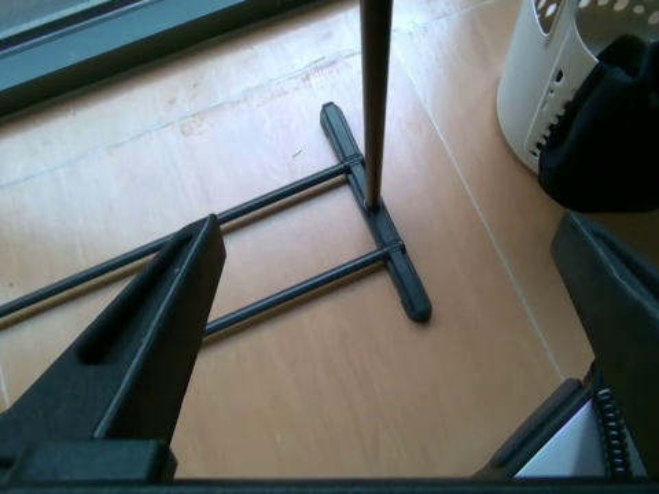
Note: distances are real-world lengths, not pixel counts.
Between the spot at pixel (283, 412) and the spot at pixel (401, 174), the distance is 17.5 in.
The distance between the camera and the spot at pixel (401, 174) comes out to 30.9 in.
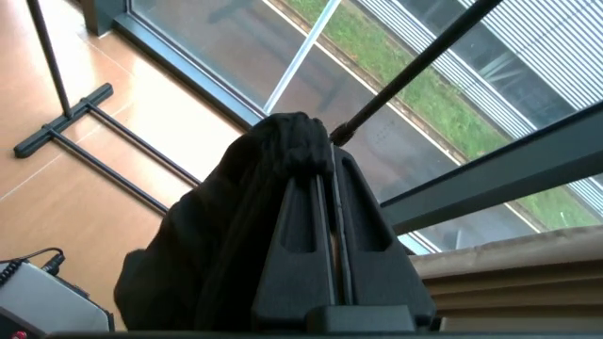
Between the spot at pixel (256, 77) and the spot at pixel (79, 93), the distance is 27.4 in.
The distance between the camera and the spot at pixel (64, 99) comes out to 40.8 in.
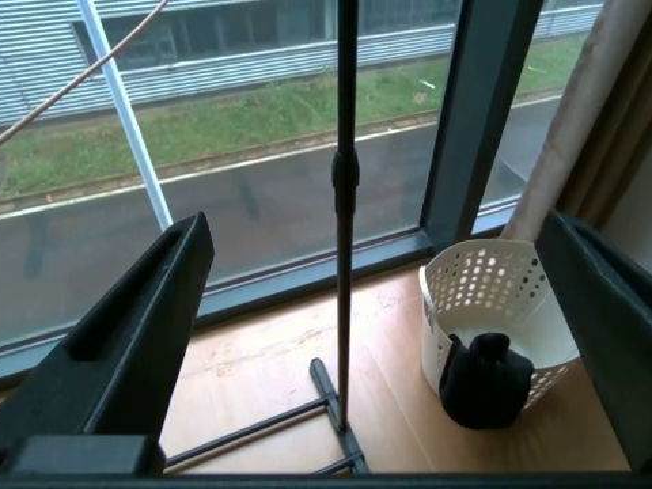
Between the spot at pixel (174, 139) and the spot at pixel (481, 314), the distance is 38.1 in.
The distance between the camera and the spot at pixel (174, 139) comes out to 40.8 in.
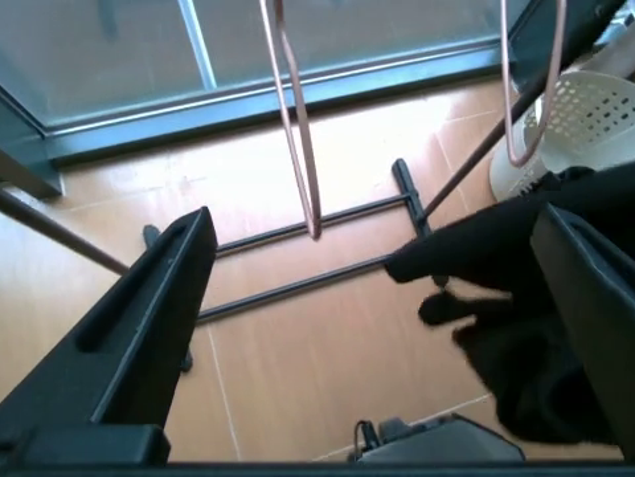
Between the spot at pixel (307, 21) and the spot at pixel (355, 411), the distance is 40.9 in.
The distance between the camera and the spot at pixel (40, 44) comes out to 39.1 in.
